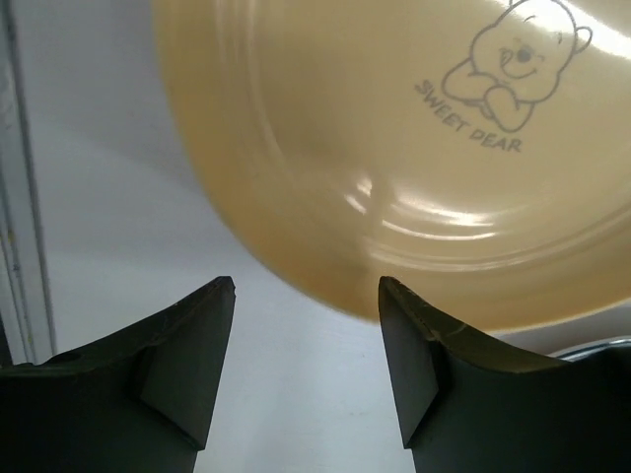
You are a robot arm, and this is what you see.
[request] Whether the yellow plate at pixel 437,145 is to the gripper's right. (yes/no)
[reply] yes
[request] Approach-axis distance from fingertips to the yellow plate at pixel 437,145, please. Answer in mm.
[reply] That'd be 31 mm.
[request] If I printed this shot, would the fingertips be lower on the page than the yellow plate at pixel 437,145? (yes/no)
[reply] Yes.
